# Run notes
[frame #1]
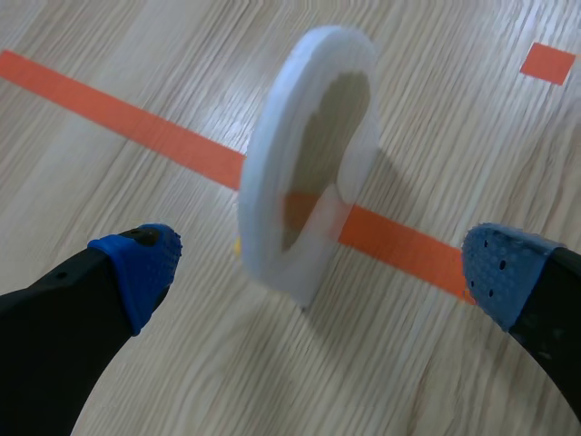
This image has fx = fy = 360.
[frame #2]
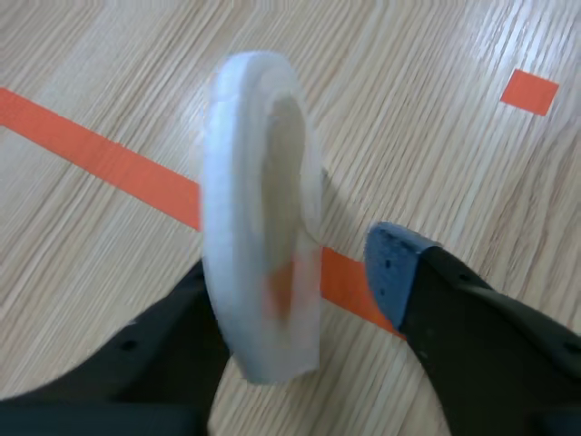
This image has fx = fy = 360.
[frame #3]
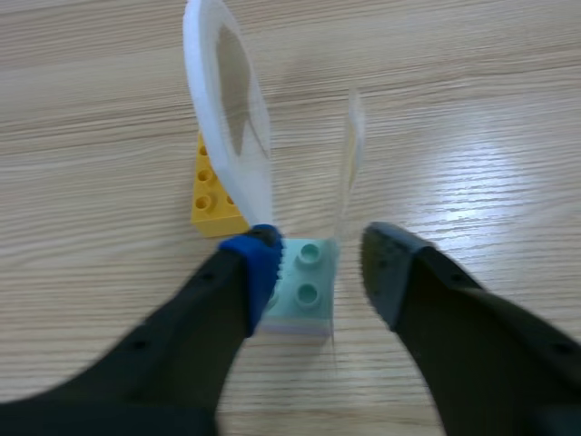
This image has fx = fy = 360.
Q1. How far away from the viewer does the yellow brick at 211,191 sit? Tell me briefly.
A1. That's 186 millimetres.

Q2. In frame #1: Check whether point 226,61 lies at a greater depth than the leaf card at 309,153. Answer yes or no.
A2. Yes

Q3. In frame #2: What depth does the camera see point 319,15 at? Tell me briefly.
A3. I'd estimate 193 millimetres.

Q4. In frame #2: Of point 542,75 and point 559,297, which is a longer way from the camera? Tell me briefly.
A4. I'd go with point 542,75.

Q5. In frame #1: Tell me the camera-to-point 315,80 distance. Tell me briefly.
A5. It's 86 millimetres away.

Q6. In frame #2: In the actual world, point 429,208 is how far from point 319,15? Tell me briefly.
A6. They're about 123 millimetres apart.

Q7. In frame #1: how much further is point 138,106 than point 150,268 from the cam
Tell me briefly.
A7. 121 millimetres behind.

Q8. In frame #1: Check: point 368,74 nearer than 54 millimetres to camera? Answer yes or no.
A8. No

